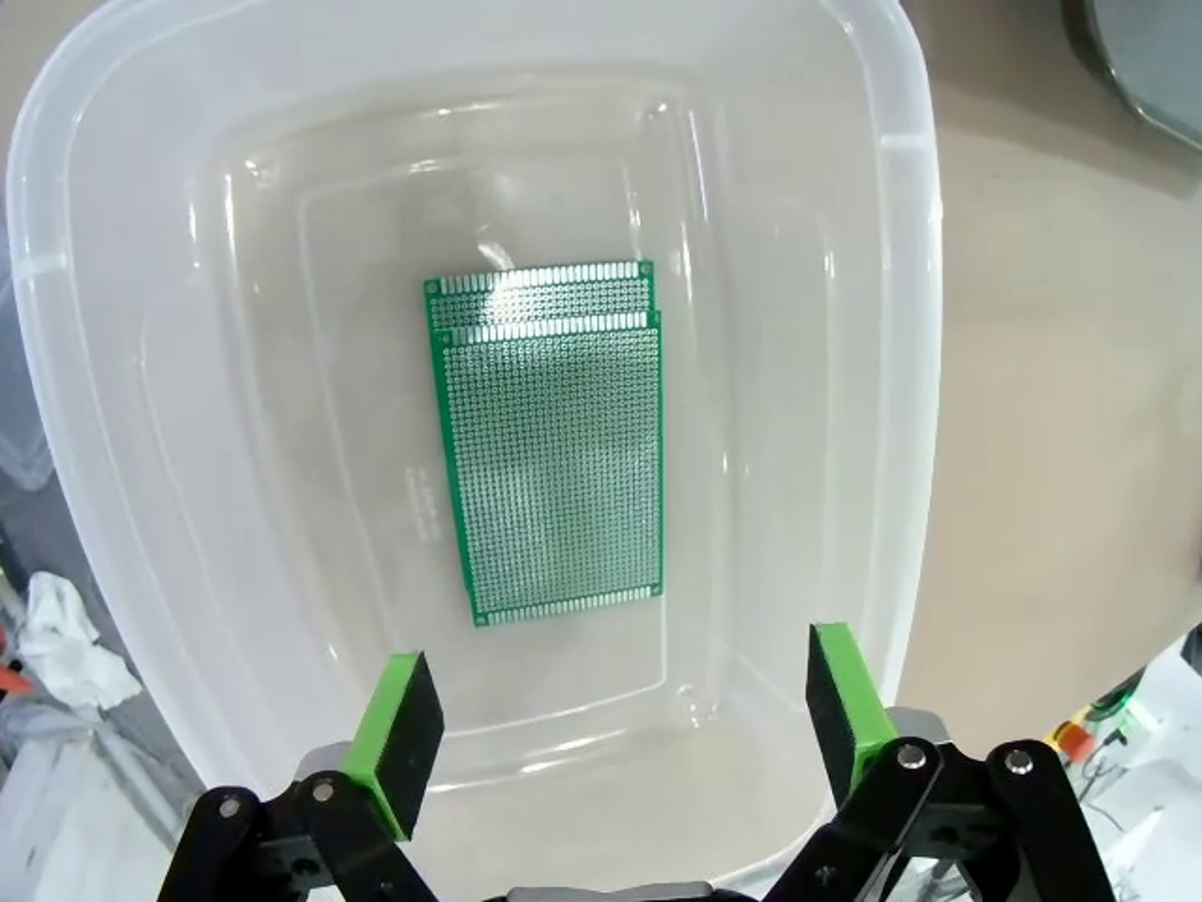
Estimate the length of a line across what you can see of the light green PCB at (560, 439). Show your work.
Physical span ~ 8.3 cm
Endpoints: (446, 453), (662, 427)
Span in pixels = sqrt((662 - 446)**2 + (453 - 427)**2) = 218 px
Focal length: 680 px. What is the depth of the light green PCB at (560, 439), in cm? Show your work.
Distance = focal length * physical span / span in pixels = 680 * 8.3 / 218 = 25.9 cm
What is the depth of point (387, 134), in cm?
20.0
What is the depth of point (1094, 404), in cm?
33.1
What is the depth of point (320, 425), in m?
0.230
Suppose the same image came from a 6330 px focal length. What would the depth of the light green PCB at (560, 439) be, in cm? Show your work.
Distance = focal length * physical span / span in pixels = 6330 * 8.3 / 218 = 241.0 cm
